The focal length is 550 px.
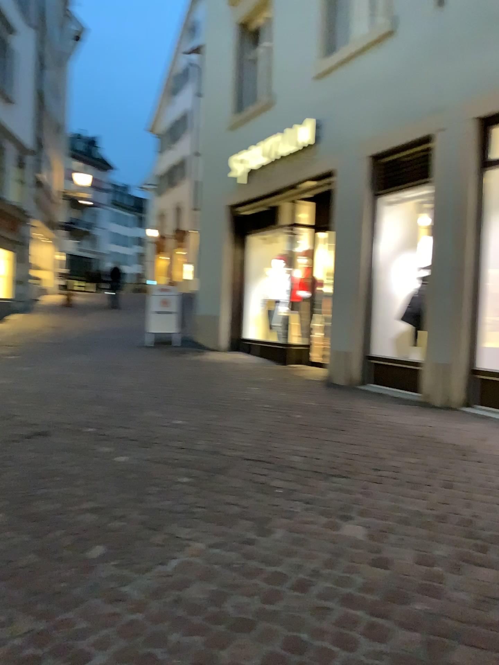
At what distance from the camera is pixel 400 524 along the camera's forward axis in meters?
2.68

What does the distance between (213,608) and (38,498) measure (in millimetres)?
1526

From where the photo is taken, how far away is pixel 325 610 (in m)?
2.05

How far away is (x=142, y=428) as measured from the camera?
452 centimetres

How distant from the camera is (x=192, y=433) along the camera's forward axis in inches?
171

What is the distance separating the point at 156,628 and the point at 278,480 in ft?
4.64

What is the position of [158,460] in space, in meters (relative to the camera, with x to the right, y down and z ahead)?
(-0.61, 0.91, 3.75)

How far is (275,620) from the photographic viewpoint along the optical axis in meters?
2.01

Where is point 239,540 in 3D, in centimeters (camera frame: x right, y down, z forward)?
(-4, 102, 261)

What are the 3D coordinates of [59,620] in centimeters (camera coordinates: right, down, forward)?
(-70, 110, 206)

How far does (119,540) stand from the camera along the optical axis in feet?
8.67

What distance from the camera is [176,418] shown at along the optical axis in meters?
4.80

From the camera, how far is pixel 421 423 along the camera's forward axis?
4480 mm

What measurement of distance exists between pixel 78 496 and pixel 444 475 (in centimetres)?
215

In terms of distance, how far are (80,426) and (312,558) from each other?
9.20ft

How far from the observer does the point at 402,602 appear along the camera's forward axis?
2.08 meters

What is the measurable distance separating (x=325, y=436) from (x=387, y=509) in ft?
4.26
